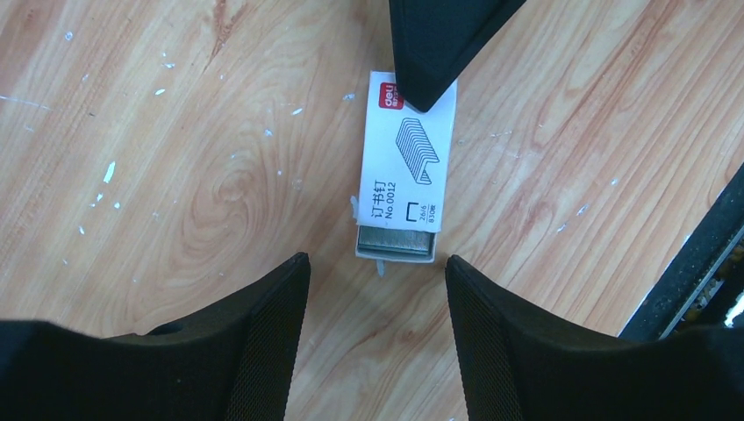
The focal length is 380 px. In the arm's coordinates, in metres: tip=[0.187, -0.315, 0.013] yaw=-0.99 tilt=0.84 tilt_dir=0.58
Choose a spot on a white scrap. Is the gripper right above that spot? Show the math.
White scrap: pixel (112, 166)
Where the gripper would land: (377, 261)
Offset right in the picture ≈ -0.106 m
Offset up in the picture ≈ 0.036 m
Picture right, in the arm's axes = (cos(yaw), sin(yaw)) = (cos(-0.99), sin(-0.99)) = (0.549, -0.836)
Picture up, in the arm's axes = (-sin(yaw), cos(yaw)) = (0.836, 0.549)
Move = offset right × picture right + offset up × picture up = -0.106 × (0.549, -0.836) + 0.036 × (0.836, 0.549) = (-0.028, 0.108) m
Goal = tip + move = (0.187, -0.315) + (-0.028, 0.108) = (0.159, -0.207) m
Distance to move = √((-0.028)² + 0.108²) = 0.112 m
Lined up (within 0.02 m)? 0.112 ≥ 0.02, so no
